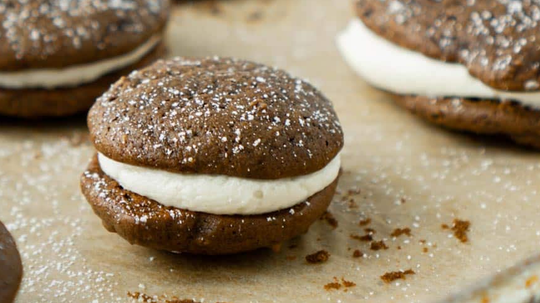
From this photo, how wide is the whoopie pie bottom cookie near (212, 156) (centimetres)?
5.3 cm
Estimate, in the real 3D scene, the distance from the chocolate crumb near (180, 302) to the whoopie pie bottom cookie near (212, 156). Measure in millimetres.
31 mm
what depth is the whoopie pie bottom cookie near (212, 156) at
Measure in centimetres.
41.2 cm
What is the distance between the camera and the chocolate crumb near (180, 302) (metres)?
0.406 m
